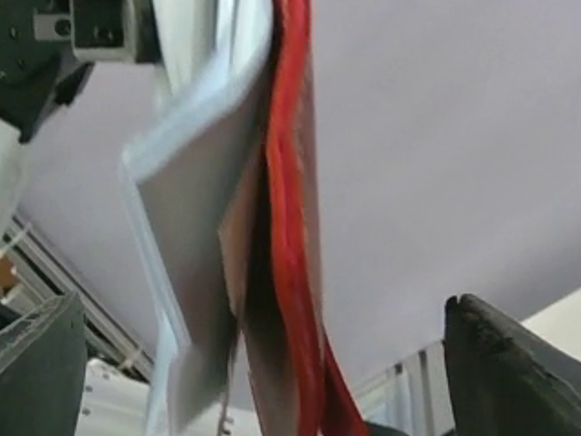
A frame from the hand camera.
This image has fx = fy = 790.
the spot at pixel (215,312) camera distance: 11.0 cm
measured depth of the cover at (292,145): 10.4 cm
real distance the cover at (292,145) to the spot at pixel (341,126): 63.2 cm
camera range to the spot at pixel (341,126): 73.0 cm
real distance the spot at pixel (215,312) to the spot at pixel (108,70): 65.0 cm
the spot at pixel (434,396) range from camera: 74.0 cm
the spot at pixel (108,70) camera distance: 72.3 cm
